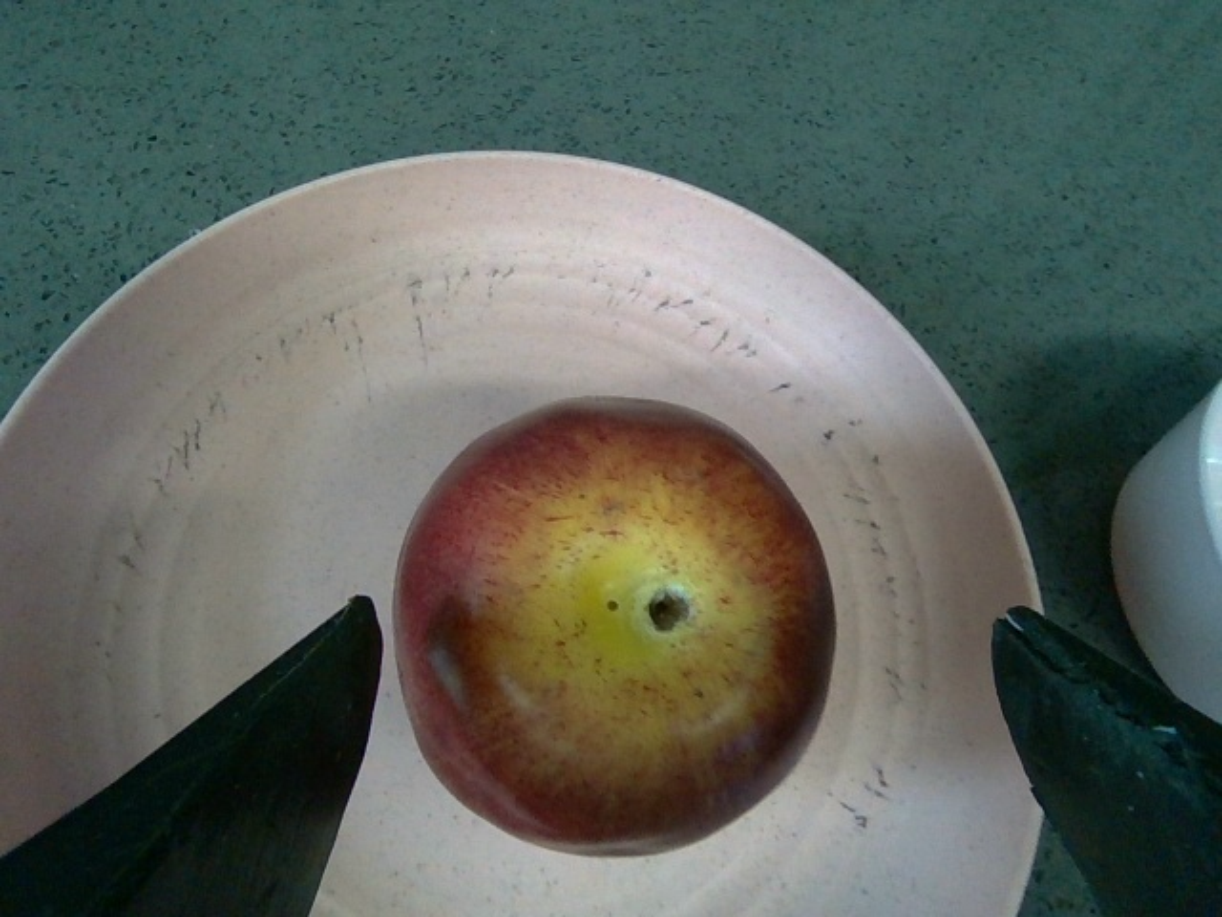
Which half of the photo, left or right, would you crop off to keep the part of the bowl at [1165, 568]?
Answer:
left
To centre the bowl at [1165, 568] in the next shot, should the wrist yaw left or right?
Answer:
right
